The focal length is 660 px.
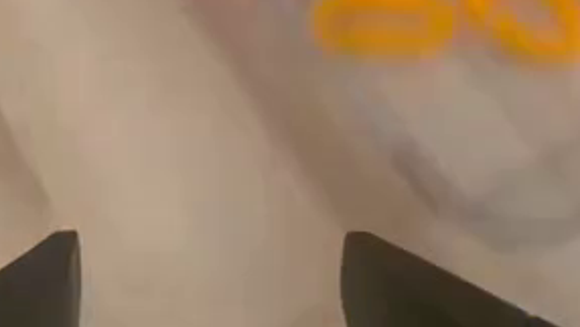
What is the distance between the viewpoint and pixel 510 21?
1.041 ft

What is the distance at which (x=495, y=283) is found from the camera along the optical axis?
1.012 feet

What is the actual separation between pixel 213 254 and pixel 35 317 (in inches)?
9.48

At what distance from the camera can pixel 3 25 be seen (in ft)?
1.064

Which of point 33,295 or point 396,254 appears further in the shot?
point 396,254

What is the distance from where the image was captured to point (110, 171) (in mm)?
316

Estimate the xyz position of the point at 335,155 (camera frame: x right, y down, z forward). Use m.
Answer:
(0.019, -0.004, 0.316)

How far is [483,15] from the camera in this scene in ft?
1.047

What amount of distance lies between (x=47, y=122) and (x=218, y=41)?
0.096 meters

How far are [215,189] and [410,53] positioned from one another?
0.110 meters

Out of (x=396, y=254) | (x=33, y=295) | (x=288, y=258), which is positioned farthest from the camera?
(x=288, y=258)

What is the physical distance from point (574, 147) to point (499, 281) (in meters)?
0.067

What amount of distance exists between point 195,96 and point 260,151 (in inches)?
1.64

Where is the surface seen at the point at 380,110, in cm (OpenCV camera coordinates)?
(4.0, -2.5, 31.8)

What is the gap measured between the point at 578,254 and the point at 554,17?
0.104 meters

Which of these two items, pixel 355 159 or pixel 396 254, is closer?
pixel 396 254

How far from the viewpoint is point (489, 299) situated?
0.087 meters

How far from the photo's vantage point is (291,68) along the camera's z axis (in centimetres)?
32.0

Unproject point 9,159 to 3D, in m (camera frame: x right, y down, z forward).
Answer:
(-0.144, -0.002, 0.317)

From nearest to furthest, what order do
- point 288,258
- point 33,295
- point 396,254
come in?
point 33,295 → point 396,254 → point 288,258

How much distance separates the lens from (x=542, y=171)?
0.314 meters

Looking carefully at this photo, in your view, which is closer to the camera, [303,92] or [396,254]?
[396,254]

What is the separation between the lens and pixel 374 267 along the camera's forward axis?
97 mm
